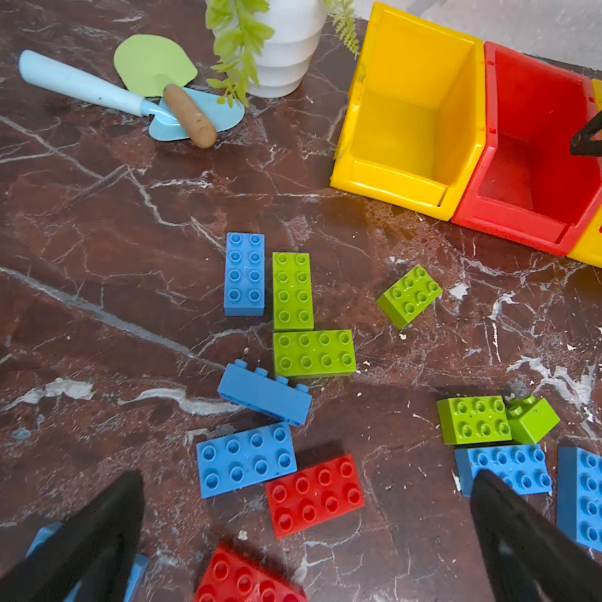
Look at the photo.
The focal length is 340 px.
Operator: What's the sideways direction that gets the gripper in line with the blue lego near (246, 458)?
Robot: left
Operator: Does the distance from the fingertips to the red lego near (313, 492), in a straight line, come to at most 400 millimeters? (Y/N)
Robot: Y
